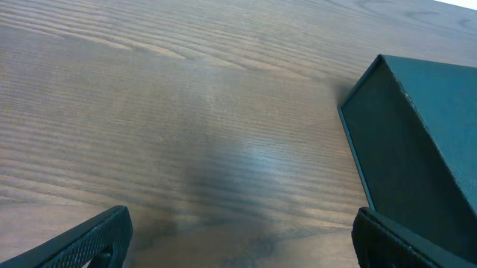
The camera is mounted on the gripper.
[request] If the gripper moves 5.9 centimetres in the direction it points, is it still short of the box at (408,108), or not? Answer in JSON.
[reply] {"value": true}
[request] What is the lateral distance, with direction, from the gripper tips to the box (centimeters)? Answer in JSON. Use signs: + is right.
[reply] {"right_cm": 13.4}
